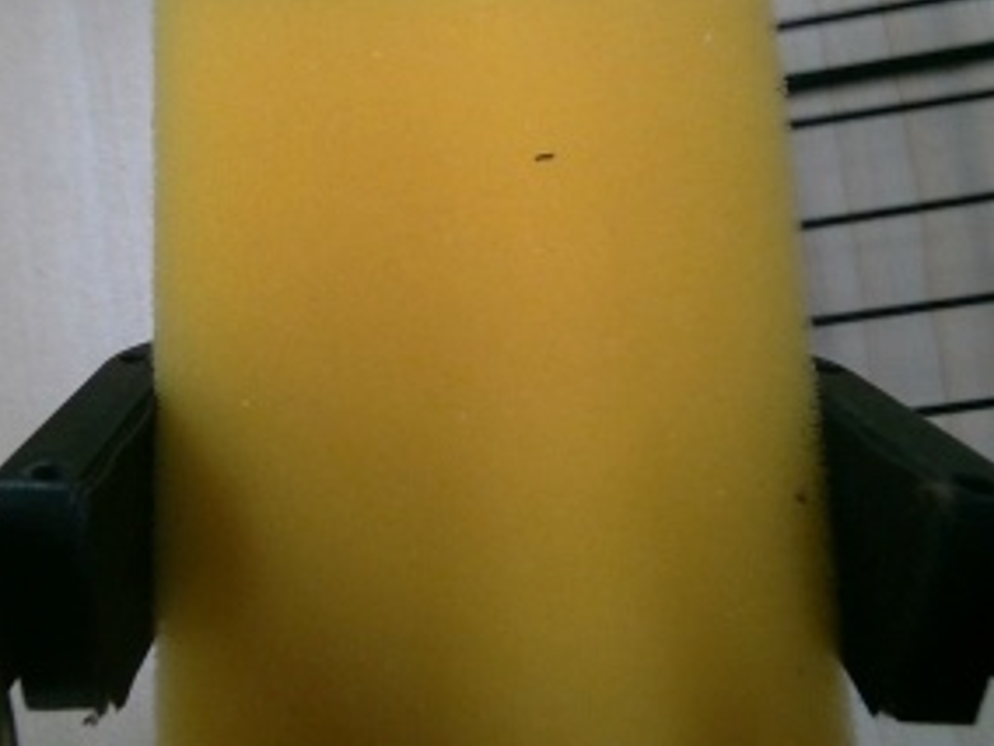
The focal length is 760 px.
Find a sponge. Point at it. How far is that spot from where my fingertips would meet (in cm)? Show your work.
Where the fingertips would meet: at (450, 369), depth ≈ 11.2 cm
Sponge: at (474, 309), depth ≈ 6.8 cm
Forward = object depth - fingertip depth = 6.8 - 11.2 = -4.4 cm
Right of the fingertips ≈ -0.1 cm
Down from the fingertips ≈ -0.8 cm
Distance = sqrt(forward^2 + right^2 + down^2) = sqrt((-4.4)^2 + (-0.1)^2 + (-0.8)^2) = 4.5 cm
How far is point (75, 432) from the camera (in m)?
0.067
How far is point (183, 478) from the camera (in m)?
0.069
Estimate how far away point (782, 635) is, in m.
0.067
